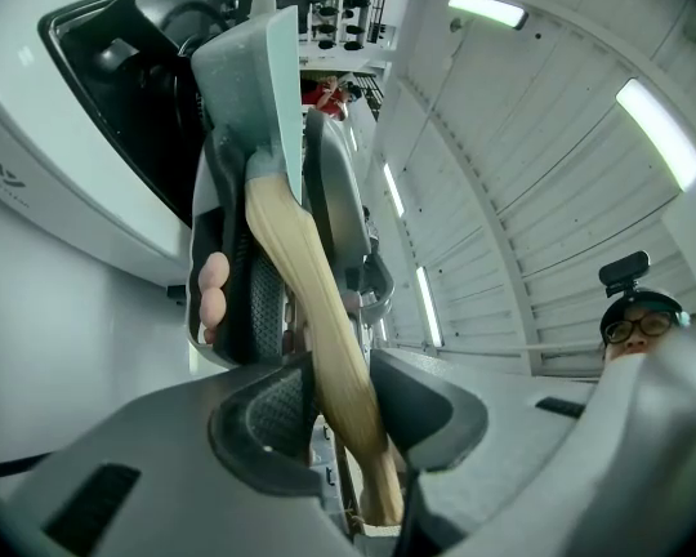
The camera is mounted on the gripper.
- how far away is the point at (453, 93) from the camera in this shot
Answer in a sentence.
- Looking through the camera, the point at (453, 93) is about 1.70 m away.
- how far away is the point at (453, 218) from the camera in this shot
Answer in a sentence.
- Looking through the camera, the point at (453, 218) is about 2.48 m away.
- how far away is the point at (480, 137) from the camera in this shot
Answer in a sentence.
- Looking through the camera, the point at (480, 137) is about 1.61 m away.
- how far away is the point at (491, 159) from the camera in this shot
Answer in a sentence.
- Looking through the camera, the point at (491, 159) is about 1.58 m away.
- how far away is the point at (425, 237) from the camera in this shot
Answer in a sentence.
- Looking through the camera, the point at (425, 237) is about 3.25 m away.
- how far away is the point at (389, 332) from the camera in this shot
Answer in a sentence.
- Looking through the camera, the point at (389, 332) is about 5.12 m away.
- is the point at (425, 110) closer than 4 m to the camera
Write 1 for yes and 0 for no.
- 1
